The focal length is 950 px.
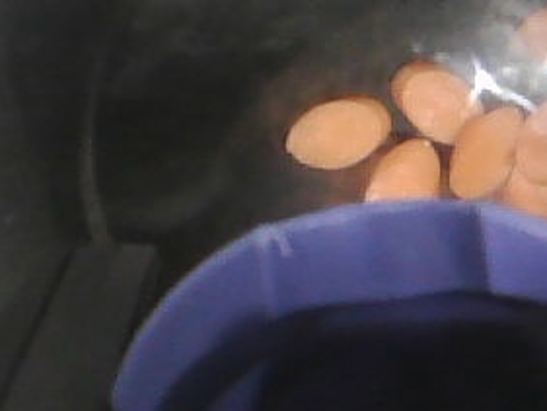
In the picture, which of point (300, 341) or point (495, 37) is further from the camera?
point (495, 37)

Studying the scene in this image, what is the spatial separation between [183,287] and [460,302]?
0.02 meters

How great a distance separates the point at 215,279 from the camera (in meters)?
0.08

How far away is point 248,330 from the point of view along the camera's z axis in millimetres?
81

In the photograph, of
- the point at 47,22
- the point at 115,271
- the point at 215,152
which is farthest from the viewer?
the point at 215,152

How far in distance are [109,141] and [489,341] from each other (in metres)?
0.15

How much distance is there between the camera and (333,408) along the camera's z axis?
0.09 m

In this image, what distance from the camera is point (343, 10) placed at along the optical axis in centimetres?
22.3

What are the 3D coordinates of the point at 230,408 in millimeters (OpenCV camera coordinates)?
(-3, 17, 85)

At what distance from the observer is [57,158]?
0.23 m

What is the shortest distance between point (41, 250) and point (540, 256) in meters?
0.17

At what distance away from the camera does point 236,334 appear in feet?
0.27

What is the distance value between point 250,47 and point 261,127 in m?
0.02

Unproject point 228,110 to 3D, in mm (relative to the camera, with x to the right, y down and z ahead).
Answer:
(-11, -23, 233)

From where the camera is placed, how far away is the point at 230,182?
9.43 inches

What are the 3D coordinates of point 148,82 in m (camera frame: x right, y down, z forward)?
(-0.028, -0.028, 0.222)

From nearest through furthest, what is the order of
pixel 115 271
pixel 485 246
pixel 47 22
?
1. pixel 485 246
2. pixel 115 271
3. pixel 47 22

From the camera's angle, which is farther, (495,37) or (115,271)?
(495,37)

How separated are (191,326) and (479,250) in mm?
25

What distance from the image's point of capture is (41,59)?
214mm

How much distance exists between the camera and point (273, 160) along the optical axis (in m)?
0.24

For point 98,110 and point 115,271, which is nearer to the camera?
point 115,271

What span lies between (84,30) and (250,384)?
144 millimetres
